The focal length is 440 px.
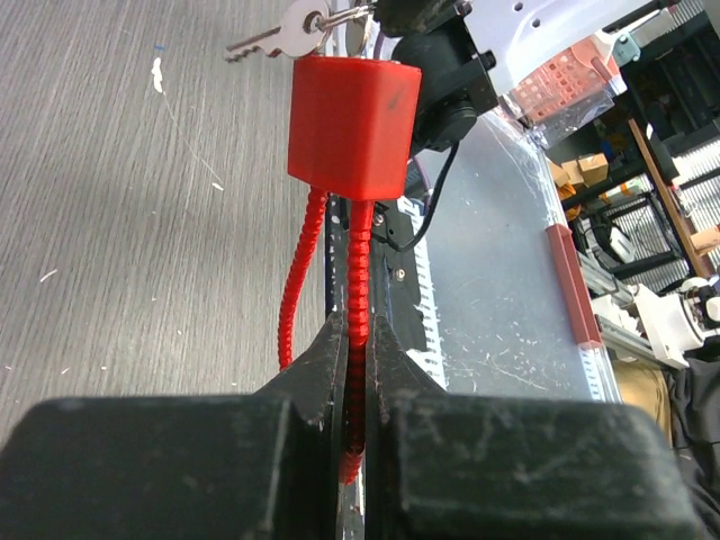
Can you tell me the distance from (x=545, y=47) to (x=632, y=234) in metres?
3.916

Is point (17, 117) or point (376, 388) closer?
point (376, 388)

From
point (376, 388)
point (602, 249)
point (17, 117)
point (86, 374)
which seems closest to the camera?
point (376, 388)

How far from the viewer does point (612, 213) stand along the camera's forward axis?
12.193 ft

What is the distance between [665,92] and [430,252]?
549.2 cm

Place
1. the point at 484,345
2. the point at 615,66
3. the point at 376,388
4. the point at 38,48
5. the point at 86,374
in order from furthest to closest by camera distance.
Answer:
the point at 615,66
the point at 484,345
the point at 38,48
the point at 86,374
the point at 376,388

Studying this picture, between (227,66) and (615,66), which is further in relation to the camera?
(615,66)

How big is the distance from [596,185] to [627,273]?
72.9cm

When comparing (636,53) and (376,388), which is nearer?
(376,388)

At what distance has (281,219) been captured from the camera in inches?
13.40

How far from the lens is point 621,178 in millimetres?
3211

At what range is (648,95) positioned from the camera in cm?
479.5

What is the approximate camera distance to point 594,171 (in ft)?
12.167

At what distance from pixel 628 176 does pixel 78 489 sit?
12.355 feet

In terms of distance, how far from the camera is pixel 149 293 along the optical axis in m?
0.249

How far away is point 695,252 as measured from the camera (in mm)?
2312

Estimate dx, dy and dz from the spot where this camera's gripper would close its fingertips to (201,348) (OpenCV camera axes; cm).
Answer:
(-9.1, 2.8, 10.9)

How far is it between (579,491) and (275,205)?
329mm

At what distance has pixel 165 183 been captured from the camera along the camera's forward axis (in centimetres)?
28.3

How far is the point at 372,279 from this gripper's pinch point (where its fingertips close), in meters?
0.240

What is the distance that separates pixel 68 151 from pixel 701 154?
12.051ft

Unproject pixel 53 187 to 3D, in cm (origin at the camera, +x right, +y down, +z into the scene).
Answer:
(-16.5, -4.6, 23.5)

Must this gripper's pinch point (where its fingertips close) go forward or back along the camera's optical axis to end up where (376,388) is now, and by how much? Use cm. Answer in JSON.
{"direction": "back", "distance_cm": 6.6}

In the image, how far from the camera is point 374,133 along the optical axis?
96mm

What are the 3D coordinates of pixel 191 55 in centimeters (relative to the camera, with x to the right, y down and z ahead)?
(-13.1, -16.9, 34.1)

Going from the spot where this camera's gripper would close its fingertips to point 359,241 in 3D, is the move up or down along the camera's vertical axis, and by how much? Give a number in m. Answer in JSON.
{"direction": "up", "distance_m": 0.025}

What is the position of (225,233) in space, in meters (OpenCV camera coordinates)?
(-0.092, -0.026, 0.300)
